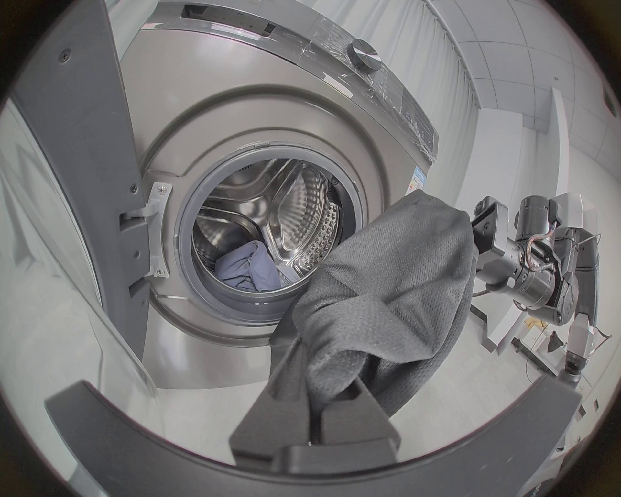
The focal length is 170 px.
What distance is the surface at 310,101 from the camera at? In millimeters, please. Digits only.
176
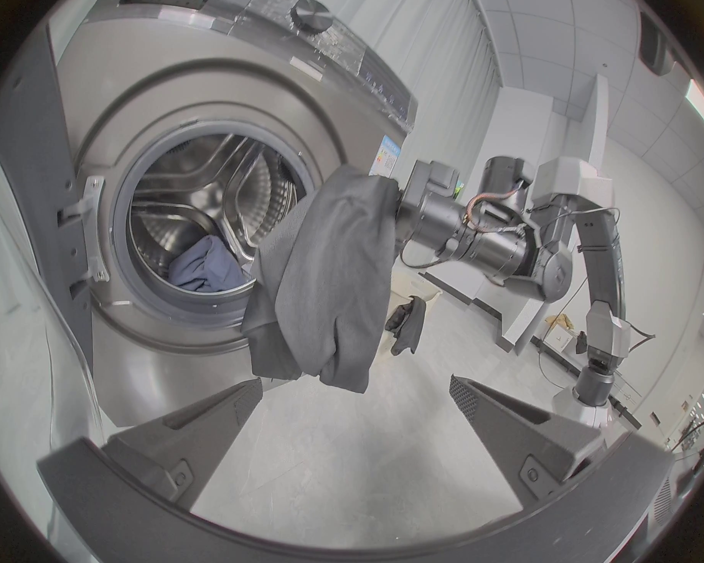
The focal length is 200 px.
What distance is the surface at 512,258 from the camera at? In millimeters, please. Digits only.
164
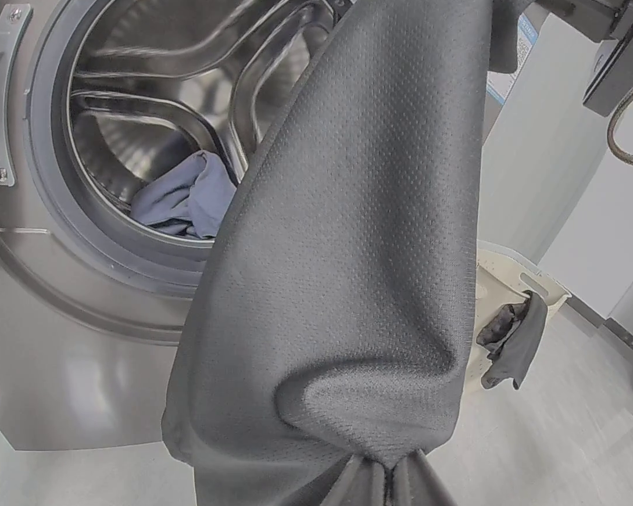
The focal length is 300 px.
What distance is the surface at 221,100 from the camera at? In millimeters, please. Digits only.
467
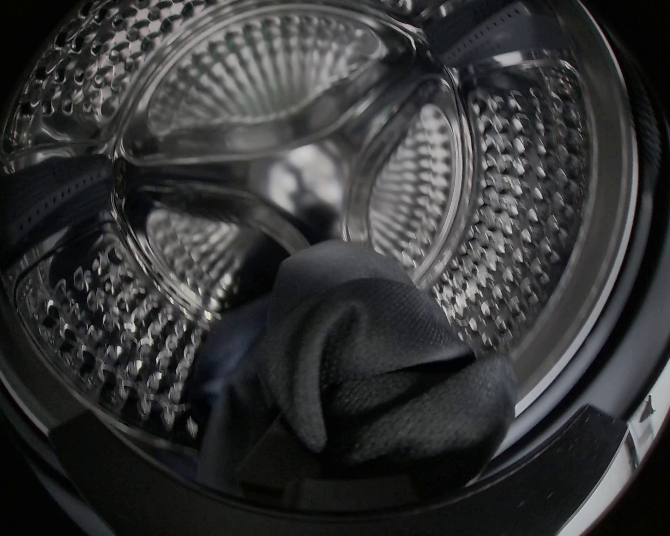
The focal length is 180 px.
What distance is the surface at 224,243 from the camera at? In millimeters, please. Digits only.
199
